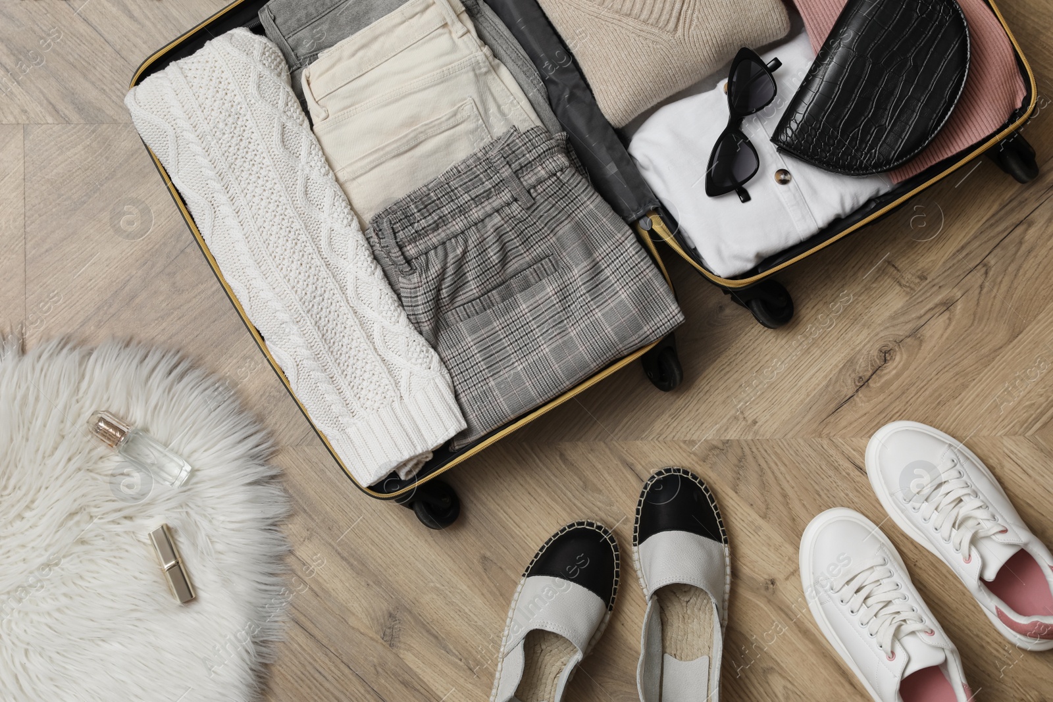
depth reading for the black sunglasses - 69.2 centimetres
depth reading for the folded gray plaid trousers seen at (518, 275) - 71.6 centimetres
depth reading for the glass perfume bottle - 82.3 centimetres
depth reading for the folded white shirt - 70.0 centimetres
depth reading for the folded white knit sweater seen at (295, 252) - 69.5 centimetres
